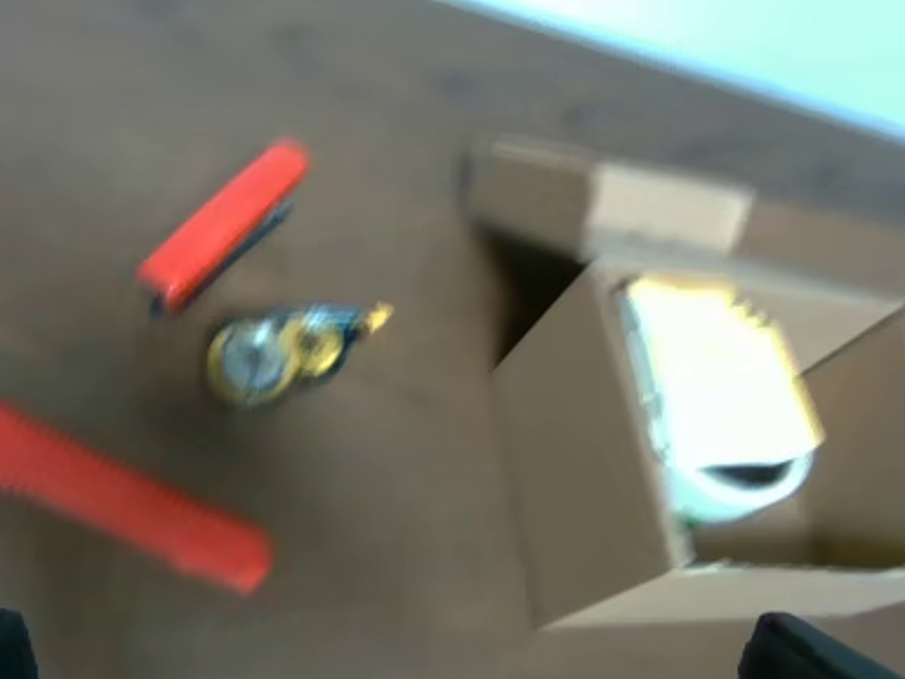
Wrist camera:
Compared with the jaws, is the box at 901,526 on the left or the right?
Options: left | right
right
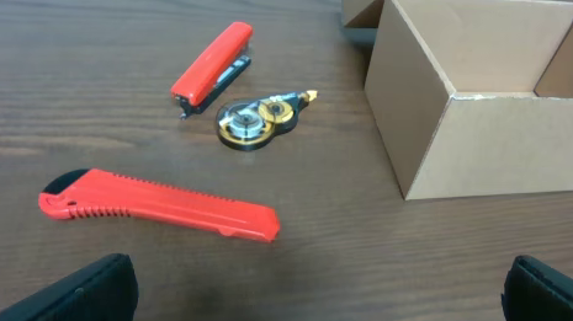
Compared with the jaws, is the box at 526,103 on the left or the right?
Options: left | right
right
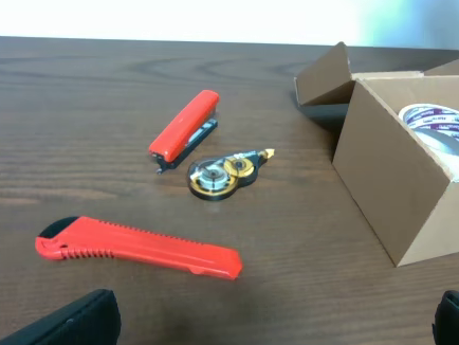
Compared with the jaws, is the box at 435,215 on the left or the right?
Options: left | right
right
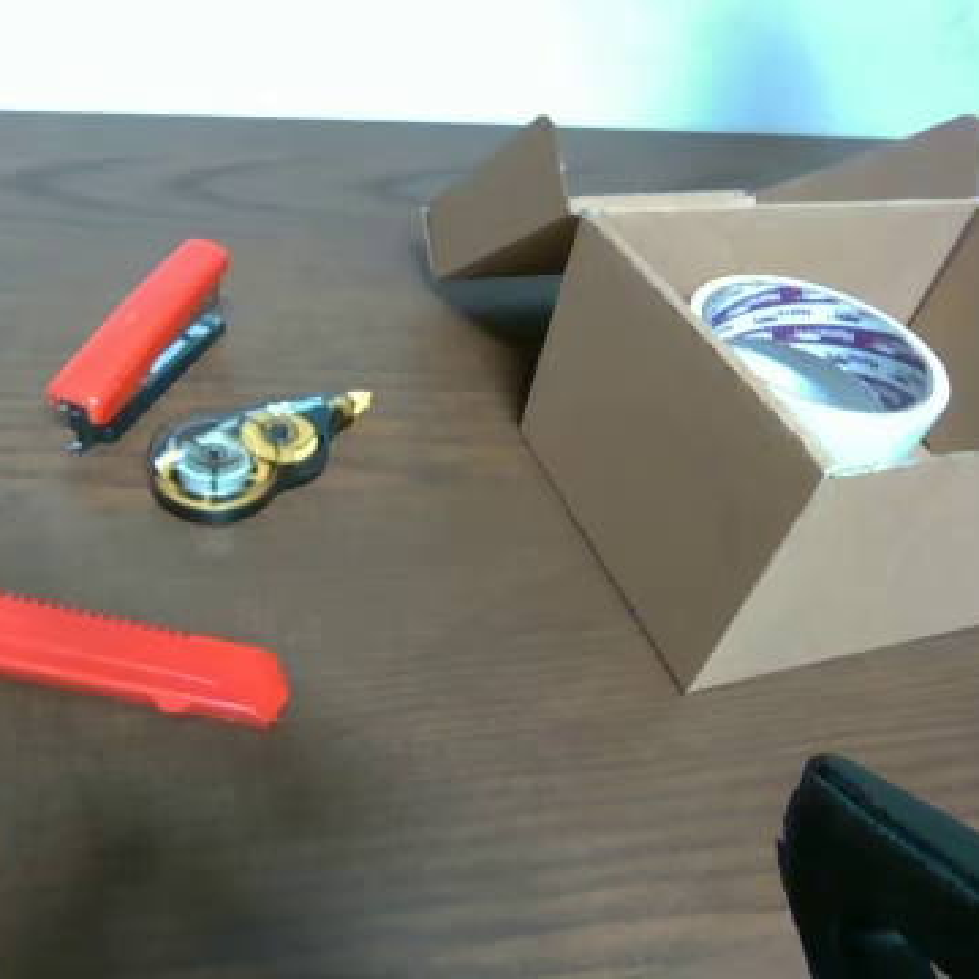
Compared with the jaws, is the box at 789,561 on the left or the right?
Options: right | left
right
